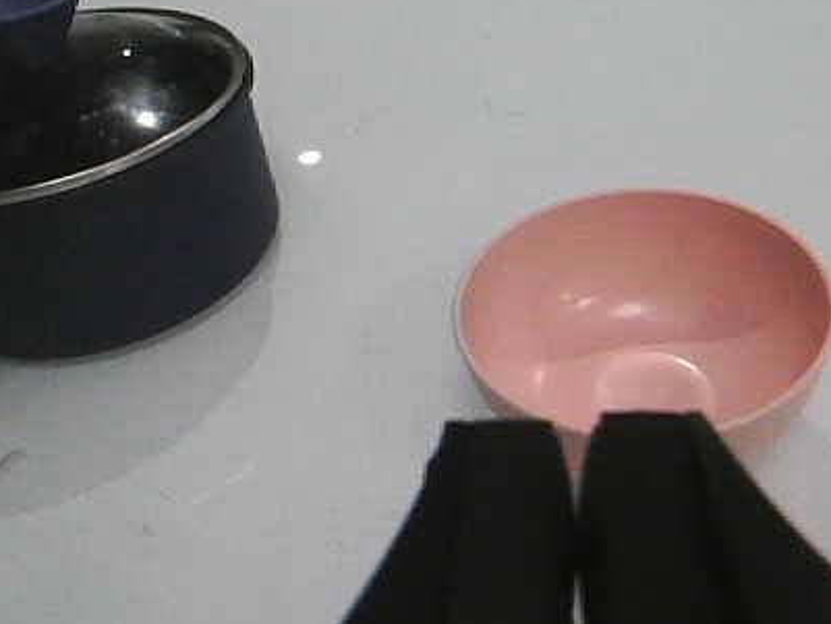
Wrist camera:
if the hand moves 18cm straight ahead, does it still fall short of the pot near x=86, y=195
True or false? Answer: true
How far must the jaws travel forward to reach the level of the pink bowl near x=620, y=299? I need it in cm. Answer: 28.0cm
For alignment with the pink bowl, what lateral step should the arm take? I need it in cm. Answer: right by 2.3cm
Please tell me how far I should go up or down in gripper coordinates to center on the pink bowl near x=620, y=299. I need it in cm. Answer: down by 10.8cm
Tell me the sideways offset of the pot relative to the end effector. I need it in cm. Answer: left by 18.1cm
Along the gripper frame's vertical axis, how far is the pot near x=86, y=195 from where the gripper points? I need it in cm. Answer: down by 5.9cm
